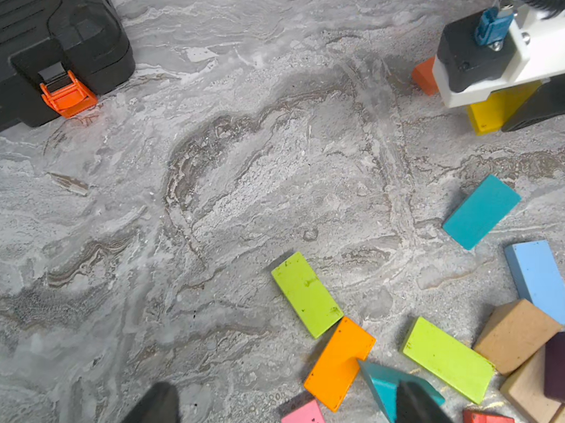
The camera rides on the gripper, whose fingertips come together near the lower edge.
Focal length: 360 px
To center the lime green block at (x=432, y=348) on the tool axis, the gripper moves 10.9 cm to the right and 12.7 cm down.
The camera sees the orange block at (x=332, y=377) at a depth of 26.7 cm.
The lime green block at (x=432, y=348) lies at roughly 27.0 cm from the camera.
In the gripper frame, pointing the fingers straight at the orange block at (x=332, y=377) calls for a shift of 3.4 cm to the right and 14.2 cm down.
